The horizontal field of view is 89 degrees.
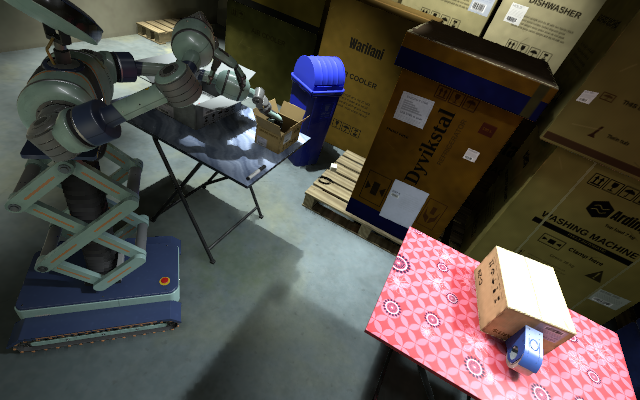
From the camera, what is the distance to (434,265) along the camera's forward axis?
1.341 meters

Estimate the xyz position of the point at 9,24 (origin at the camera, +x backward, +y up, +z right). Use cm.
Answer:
(-310.2, 166.4, -294.4)

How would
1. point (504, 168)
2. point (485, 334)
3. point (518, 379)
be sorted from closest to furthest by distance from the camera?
1. point (518, 379)
2. point (485, 334)
3. point (504, 168)

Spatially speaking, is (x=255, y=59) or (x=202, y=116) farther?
(x=255, y=59)

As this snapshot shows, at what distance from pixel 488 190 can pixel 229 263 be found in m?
1.941

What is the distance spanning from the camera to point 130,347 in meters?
1.525

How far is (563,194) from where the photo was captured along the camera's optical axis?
1.706 meters

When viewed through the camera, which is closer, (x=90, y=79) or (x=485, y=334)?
(x=90, y=79)

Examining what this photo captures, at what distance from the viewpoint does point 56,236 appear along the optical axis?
1372 millimetres

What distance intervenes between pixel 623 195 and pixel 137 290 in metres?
2.371

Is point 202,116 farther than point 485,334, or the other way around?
point 202,116

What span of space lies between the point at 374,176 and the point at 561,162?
38.97 inches

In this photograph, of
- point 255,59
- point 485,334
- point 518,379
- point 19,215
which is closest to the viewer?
point 518,379

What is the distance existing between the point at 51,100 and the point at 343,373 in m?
1.634

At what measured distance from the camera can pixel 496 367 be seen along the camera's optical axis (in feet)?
3.479

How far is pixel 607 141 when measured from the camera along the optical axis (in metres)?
1.483

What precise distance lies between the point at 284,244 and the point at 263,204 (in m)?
0.405

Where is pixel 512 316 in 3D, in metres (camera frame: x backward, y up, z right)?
(-1.068, -0.380, 0.628)

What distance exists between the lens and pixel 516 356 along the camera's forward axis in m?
1.036

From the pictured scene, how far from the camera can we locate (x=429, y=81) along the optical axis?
67.11 inches

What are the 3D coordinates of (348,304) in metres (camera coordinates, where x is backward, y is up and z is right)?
(-1.988, -0.635, 0.173)

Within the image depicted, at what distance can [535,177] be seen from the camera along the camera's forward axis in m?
1.726

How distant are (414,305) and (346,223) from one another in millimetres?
1357
